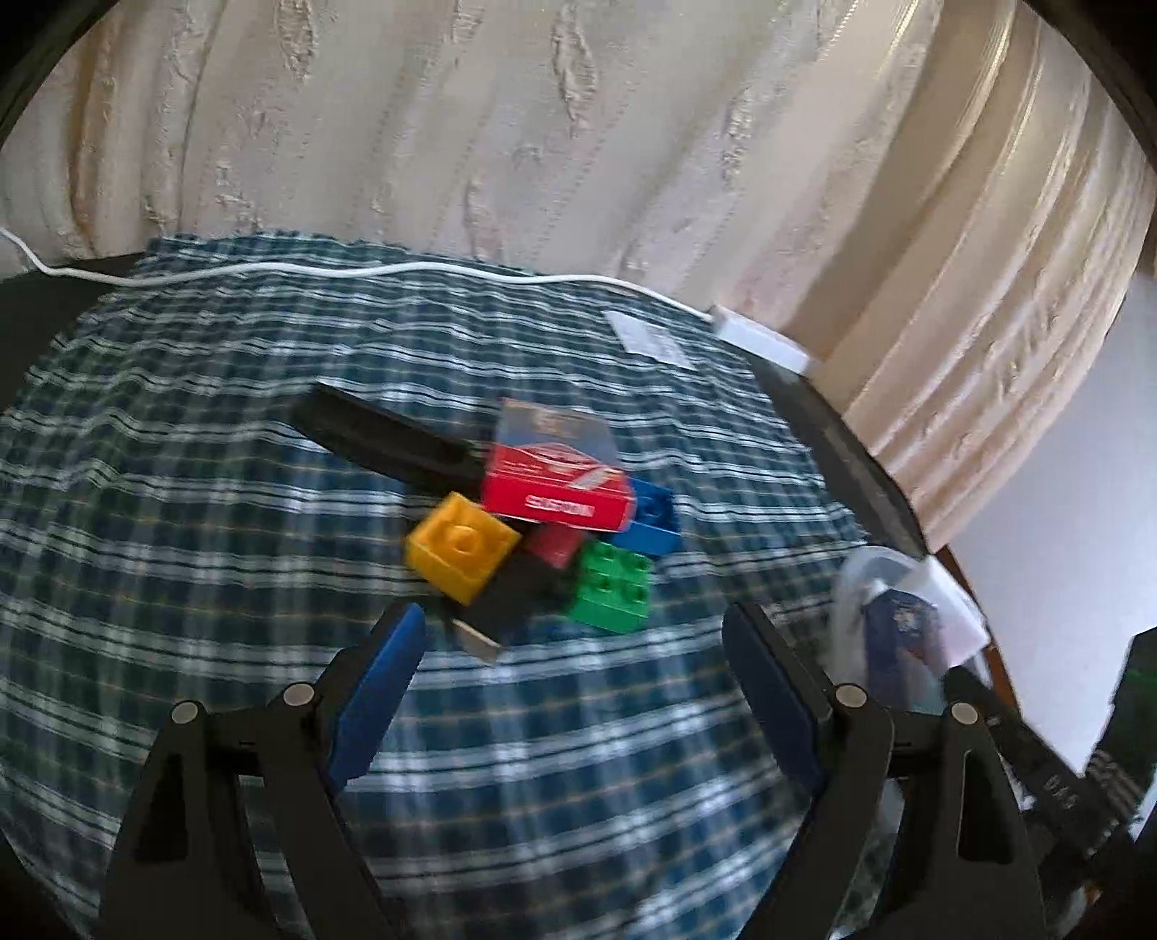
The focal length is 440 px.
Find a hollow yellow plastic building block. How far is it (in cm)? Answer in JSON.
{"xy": [460, 543], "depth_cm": 16.6}
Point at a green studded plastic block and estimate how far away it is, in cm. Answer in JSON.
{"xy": [612, 592], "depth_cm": 17.9}
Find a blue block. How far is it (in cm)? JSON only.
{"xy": [652, 533], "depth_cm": 21.0}
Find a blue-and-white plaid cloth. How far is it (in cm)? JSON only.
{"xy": [596, 784], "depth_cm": 13.7}
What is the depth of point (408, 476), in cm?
19.6
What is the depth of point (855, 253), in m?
0.436
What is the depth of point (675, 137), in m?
0.306
